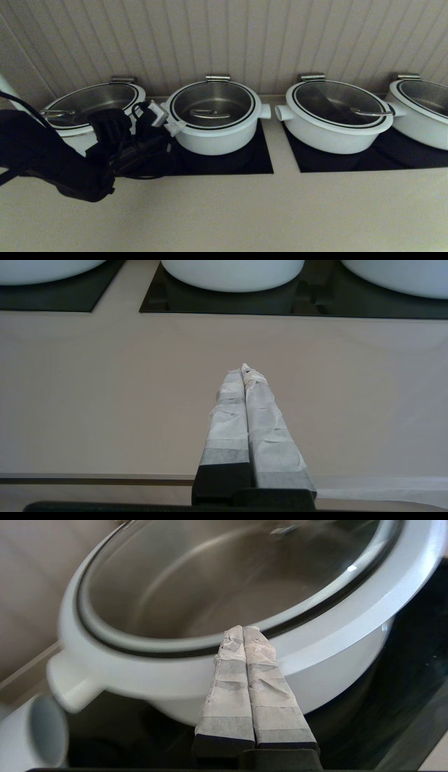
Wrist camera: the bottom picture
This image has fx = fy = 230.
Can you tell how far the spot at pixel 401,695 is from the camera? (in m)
0.189 meters
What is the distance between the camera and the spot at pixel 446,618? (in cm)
21.2 centimeters
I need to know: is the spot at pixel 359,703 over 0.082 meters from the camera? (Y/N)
Y
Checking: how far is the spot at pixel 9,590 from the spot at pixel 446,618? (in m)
0.517 meters
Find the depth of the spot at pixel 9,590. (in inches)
12.5 inches
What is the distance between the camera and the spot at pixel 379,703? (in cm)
19.1 centimeters
